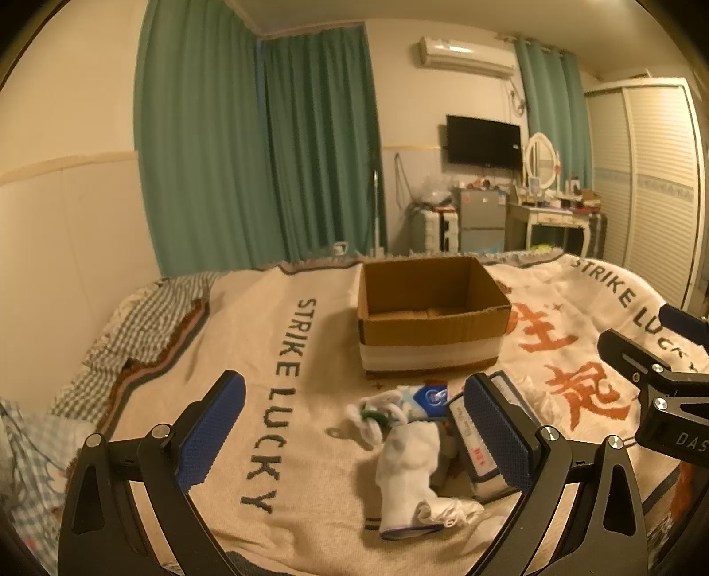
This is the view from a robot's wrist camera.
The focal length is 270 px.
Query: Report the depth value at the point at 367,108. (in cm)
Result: 187 cm
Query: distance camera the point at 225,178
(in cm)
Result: 132 cm
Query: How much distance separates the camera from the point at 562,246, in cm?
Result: 202 cm
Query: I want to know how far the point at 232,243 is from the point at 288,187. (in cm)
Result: 96 cm
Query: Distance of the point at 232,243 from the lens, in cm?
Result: 142 cm
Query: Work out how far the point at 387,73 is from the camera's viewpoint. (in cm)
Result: 170 cm
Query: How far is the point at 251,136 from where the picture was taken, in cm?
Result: 163 cm
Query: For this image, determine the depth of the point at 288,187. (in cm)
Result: 214 cm
